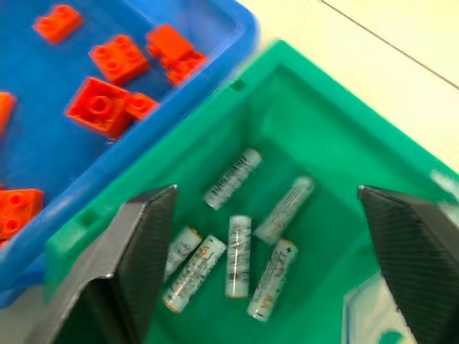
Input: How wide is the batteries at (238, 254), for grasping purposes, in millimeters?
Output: 15
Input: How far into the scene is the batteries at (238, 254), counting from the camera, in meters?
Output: 0.181
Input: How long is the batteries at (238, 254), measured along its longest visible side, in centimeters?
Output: 5.2
